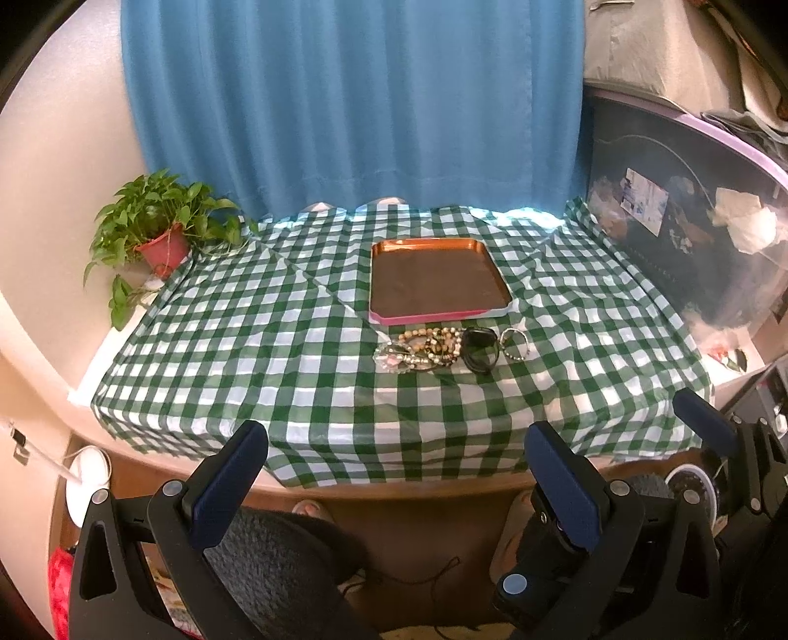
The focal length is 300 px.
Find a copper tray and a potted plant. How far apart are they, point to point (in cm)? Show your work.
Copper tray: at (422, 278), depth ≈ 58.9 cm
Potted plant: at (160, 216), depth ≈ 54.1 cm
Gap across the image ≈ 66.2 cm
Depth gap = 58.9 − 54.1 = 4.8 cm
Distance = √(gap across the image² + depth gap²) = √(66.2² + 4.8²) = 66.4 cm
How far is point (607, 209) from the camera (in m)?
0.623
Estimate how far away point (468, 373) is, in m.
0.425
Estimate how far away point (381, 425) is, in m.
0.376
